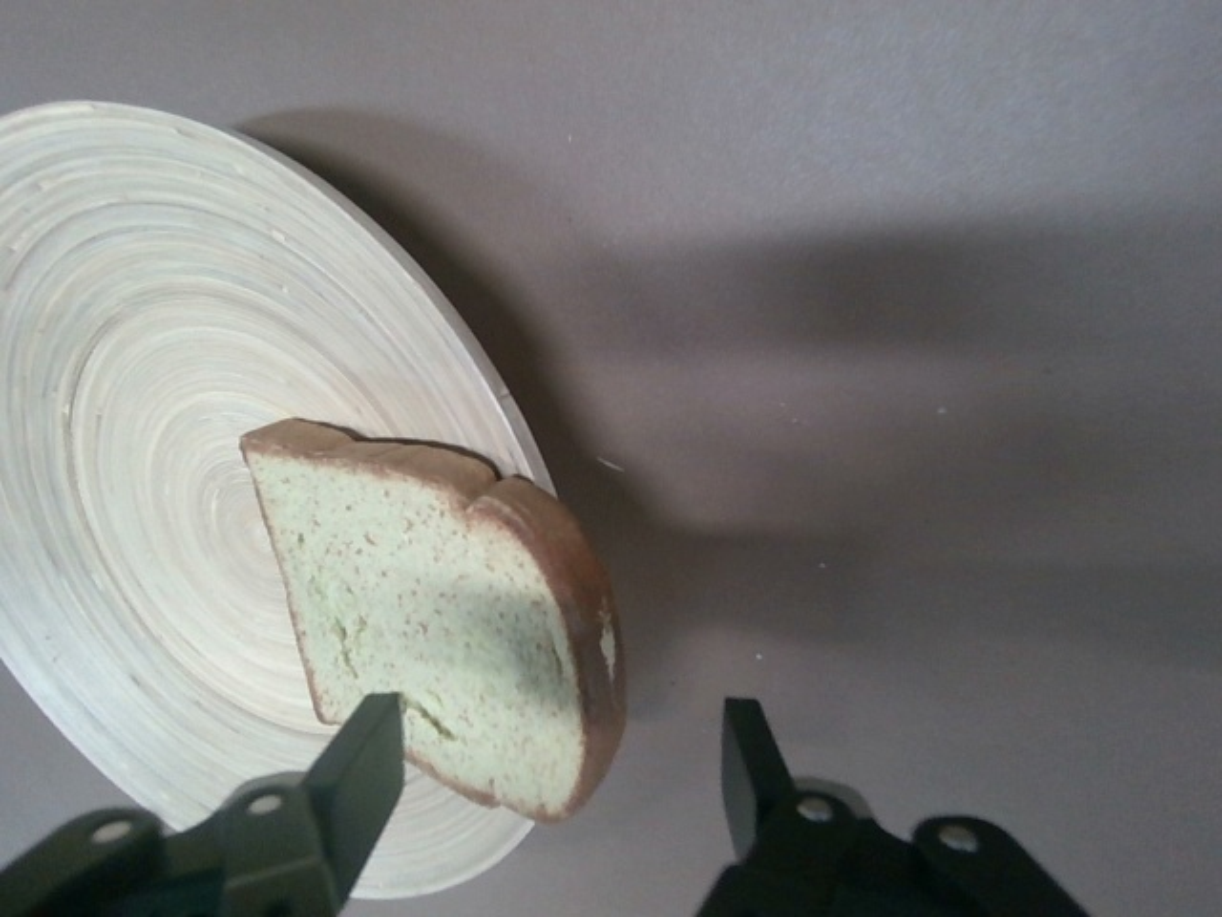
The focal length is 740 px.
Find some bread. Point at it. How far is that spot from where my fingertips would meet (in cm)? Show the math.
Where the fingertips would meet: pixel (567, 730), depth: about 16.4 cm
Bread: pixel (447, 610), depth: about 20.8 cm
Ahead = object depth - fingertip depth = 20.8 - 16.4 = 4.4 cm
Right of the fingertips: about -3.7 cm
Down from the fingertips: about -1.8 cm
Straight-line distance = sqrt(ahead^2 + right^2 + down^2) = sqrt(4.4^2 + (-3.7)^2 + (-1.8)^2) = 6.0 cm
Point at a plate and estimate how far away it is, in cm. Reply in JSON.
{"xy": [136, 342], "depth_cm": 27.1}
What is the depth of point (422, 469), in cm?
20.4
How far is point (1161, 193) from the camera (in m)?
0.165
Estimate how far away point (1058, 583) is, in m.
0.201
